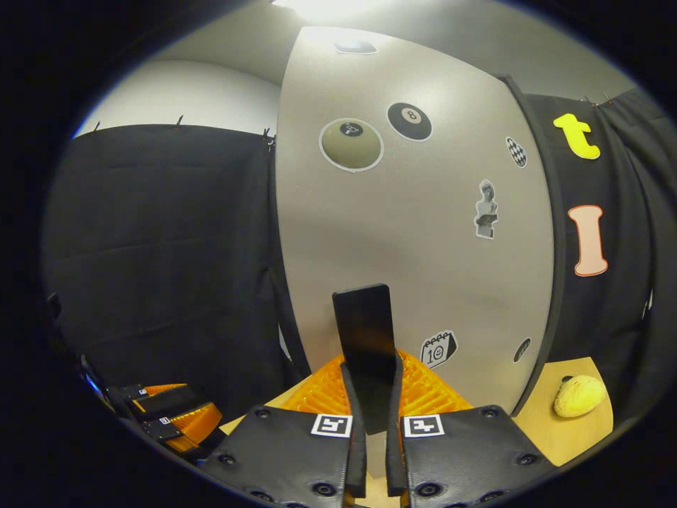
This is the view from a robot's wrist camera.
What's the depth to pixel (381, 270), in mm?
156 mm
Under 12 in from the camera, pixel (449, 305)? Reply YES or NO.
YES
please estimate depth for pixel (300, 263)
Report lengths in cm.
13.6 cm
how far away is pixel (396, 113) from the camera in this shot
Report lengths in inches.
6.2 in
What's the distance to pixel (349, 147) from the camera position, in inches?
5.8 in
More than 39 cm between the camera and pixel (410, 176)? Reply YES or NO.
NO
